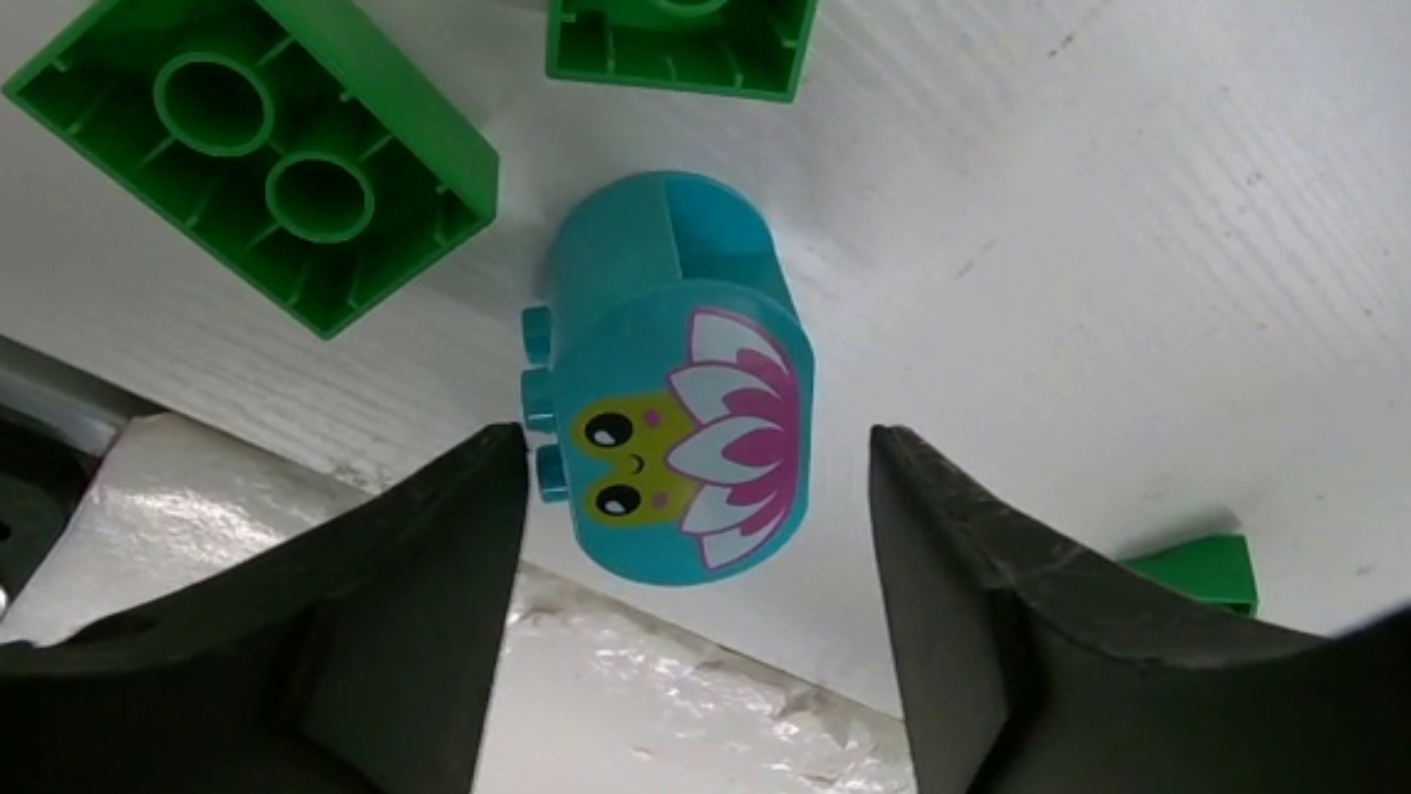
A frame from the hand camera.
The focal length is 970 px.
### If a vertical line swept across the image from left to right, which would it hit last: the green brick seen at column 221, row 83 or the teal rounded lego seen at column 668, row 380?
the teal rounded lego

### If the camera were pointing due south, would the green brick seen at column 221, row 83 be east or west of the teal rounded lego seen at column 668, row 380?
east

### If your eyes travel up the frame, which of the teal rounded lego seen at column 668, row 380 or the green brick seen at column 221, row 83 is the final one they meet?
the green brick

